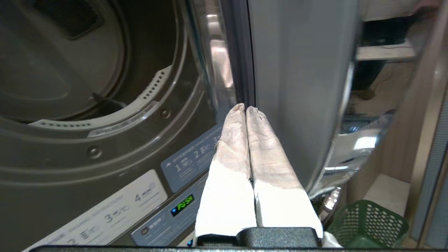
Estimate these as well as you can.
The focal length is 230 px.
Is the green laundry basket at x=367, y=223 or point x=86, y=58 the nearer one?
Answer:
It looks like point x=86, y=58 is nearer.
Depth estimate for point x=53, y=240, please.
Answer:
About 15.8 inches from the camera.
How much distance lies between point x=86, y=58 and the green laundry basket at x=367, y=223, point to point?
Answer:
~70.2 inches
Find the distance between point x=89, y=23 and the camera.
Answer:
Depth: 34.5 inches.
What's the distance to point x=151, y=106 from the camera position?
Answer:
Close to 20.3 inches.
In three-dimensional space, how far apart are point x=58, y=24 and point x=151, y=106?
Answer:
25.4 inches
